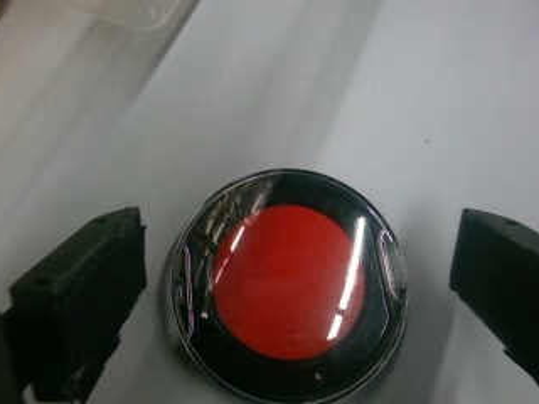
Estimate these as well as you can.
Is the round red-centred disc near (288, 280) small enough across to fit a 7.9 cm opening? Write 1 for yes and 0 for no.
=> 1
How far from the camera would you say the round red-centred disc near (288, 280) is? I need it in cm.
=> Approx. 9.8 cm.
